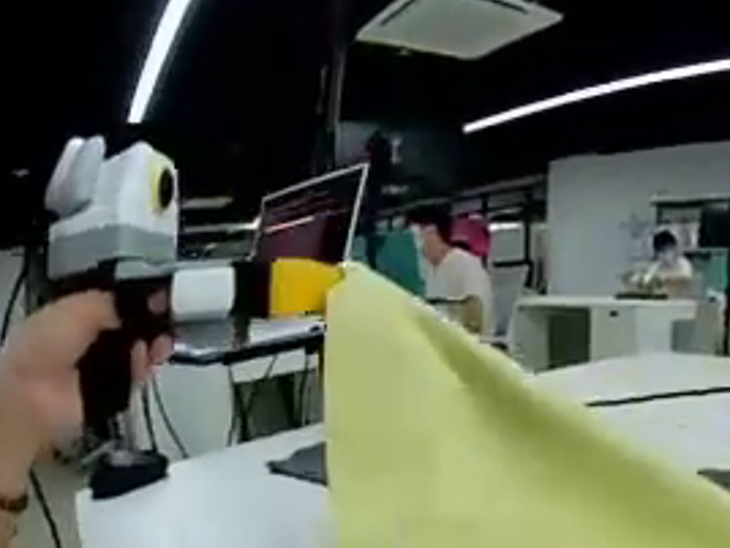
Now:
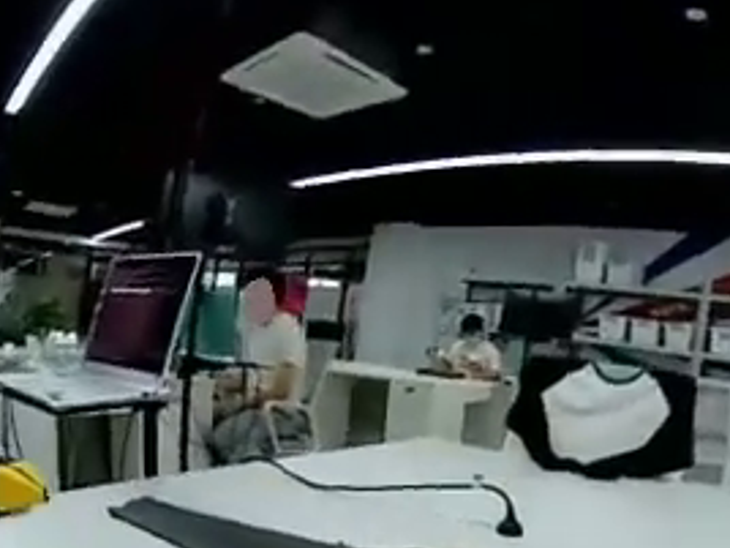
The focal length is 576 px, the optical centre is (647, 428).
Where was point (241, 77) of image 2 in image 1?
[379, 32]
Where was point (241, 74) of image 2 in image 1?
[378, 29]
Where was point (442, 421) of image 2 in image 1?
[650, 342]
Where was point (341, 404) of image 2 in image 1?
[540, 335]
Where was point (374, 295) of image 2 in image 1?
[559, 230]
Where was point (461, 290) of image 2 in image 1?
[651, 213]
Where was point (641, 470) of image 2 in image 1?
out of view
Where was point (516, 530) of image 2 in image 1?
out of view
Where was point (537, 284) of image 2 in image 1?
out of view
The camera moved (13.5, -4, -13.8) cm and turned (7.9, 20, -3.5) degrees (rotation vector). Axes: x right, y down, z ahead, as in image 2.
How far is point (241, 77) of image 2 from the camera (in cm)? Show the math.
In image 1: (379, 32)
Lens distortion: too large to triangulate
Depth ≈ 233.1 cm
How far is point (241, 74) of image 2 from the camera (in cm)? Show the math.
In image 1: (378, 29)
Lens distortion: too large to triangulate
Depth ≈ 229.2 cm
